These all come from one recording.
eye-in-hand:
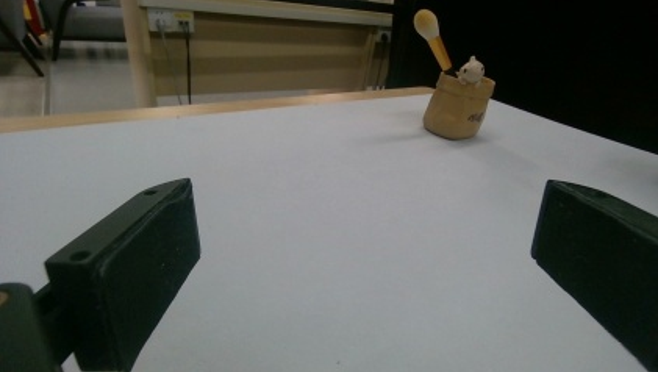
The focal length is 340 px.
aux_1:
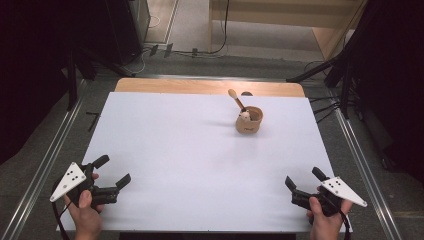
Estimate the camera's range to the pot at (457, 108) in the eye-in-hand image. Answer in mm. 443
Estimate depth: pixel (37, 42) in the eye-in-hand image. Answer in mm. 3099
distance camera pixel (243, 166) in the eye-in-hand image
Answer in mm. 327
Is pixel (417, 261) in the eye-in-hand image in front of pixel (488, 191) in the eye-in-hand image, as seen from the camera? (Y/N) Y
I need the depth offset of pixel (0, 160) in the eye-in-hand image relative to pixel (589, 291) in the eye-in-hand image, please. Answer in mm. 204
